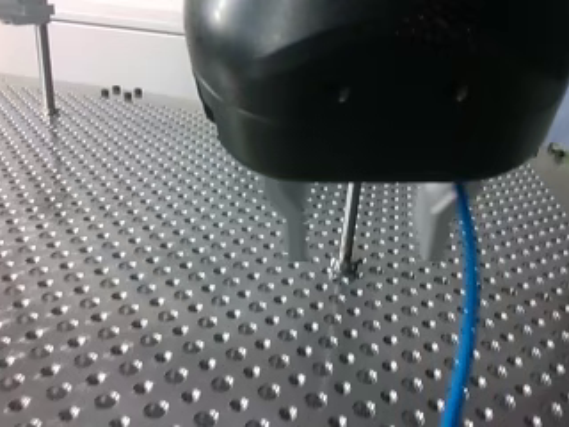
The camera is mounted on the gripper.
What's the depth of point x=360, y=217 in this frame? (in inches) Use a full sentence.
The distance between the lens and point x=360, y=217 is 15.9 in.
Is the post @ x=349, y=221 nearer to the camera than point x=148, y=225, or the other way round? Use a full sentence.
Between point x=148, y=225 and the post @ x=349, y=221, the one more in the foreground is the post @ x=349, y=221.
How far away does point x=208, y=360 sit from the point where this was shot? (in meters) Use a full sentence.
The depth of point x=208, y=360 is 0.241 m.
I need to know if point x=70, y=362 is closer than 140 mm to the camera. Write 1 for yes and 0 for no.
0
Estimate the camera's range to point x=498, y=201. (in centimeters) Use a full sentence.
From the lens, point x=498, y=201 is about 45.7 cm away.
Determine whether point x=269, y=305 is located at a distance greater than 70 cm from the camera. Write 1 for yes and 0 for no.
0
